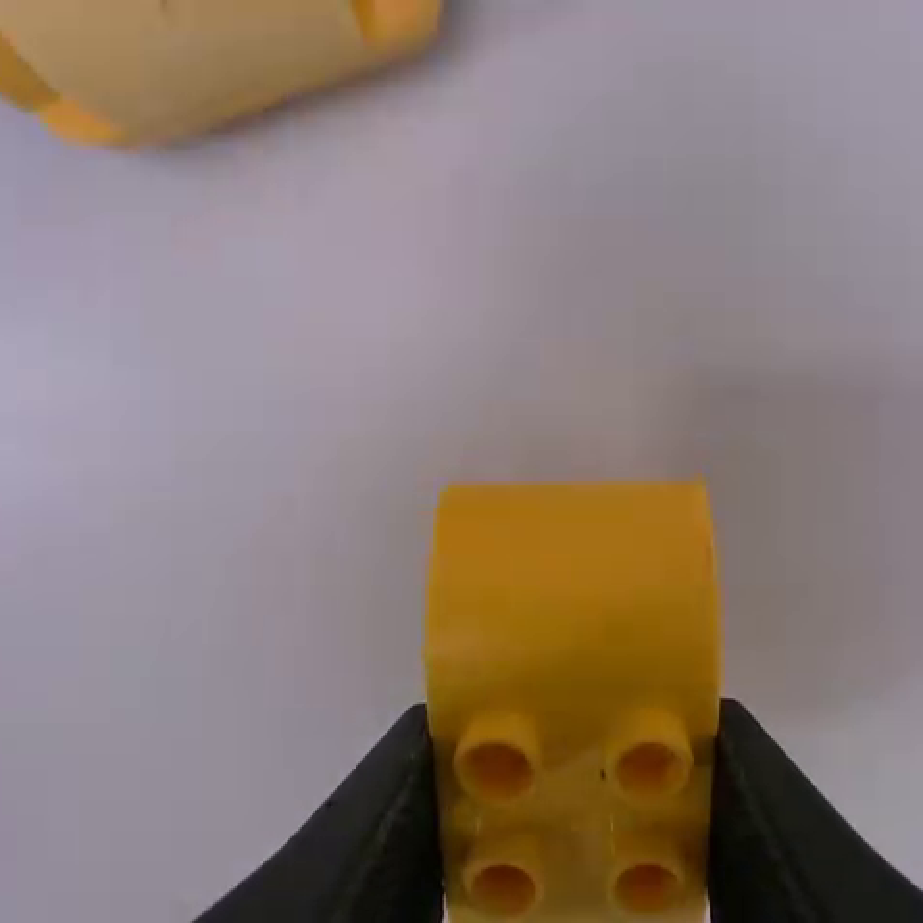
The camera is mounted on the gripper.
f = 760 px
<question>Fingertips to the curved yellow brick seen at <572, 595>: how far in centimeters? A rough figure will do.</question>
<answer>3</answer>
